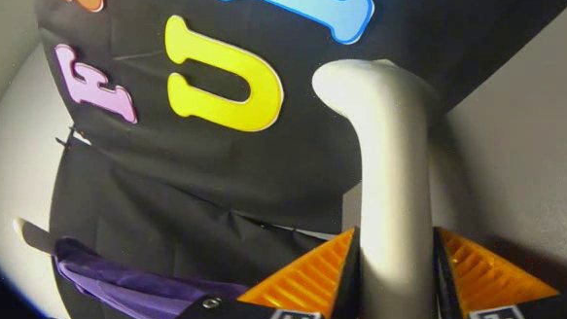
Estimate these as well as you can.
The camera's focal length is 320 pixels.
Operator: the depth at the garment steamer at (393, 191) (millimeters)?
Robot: 127 mm
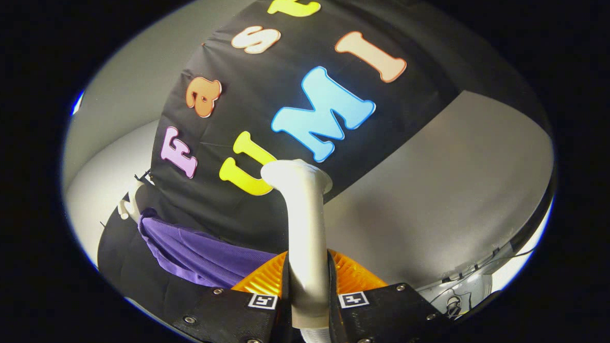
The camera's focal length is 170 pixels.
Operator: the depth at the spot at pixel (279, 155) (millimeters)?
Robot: 734 mm
